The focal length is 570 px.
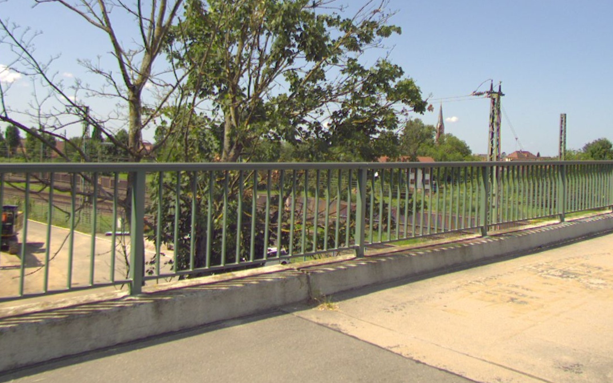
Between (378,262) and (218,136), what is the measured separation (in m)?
38.0

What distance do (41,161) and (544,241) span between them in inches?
274

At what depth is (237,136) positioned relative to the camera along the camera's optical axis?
8.48m

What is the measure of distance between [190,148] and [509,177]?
4.70 metres

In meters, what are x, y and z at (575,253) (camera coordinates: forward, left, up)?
(7.67, -3.45, -0.75)

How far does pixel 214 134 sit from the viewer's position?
32.1 feet

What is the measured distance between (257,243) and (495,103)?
27195 millimetres

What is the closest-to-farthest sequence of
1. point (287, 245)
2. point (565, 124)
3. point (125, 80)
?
point (125, 80) → point (287, 245) → point (565, 124)

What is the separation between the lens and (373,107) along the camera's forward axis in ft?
31.4

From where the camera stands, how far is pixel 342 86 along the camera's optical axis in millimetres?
8305

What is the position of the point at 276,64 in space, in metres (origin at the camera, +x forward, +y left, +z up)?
(8.51, 0.46, 1.87)

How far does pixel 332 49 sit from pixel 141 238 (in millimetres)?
3946

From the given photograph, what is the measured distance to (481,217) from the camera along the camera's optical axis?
24.0ft

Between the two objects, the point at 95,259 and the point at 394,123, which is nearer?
the point at 394,123

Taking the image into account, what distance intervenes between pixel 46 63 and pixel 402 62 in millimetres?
5395

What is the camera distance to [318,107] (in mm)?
8908

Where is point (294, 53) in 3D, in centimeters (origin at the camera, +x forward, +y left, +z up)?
(877, 20, 209)

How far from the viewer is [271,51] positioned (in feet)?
27.4

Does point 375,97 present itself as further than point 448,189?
Yes

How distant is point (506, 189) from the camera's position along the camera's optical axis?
7.84m

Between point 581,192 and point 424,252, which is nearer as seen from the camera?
point 581,192

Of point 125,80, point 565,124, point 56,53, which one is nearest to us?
point 56,53

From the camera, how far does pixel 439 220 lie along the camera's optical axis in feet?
22.0
